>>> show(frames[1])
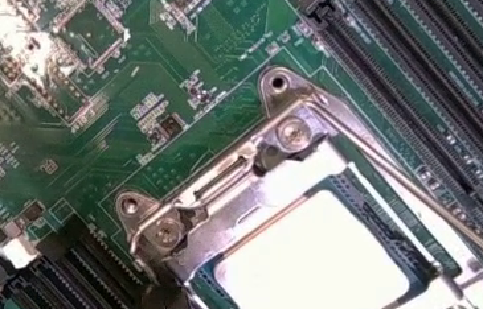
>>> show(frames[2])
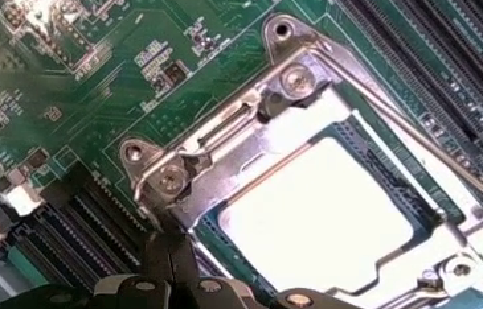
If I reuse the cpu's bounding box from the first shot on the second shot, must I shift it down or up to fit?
up
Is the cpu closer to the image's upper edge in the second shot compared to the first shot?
yes
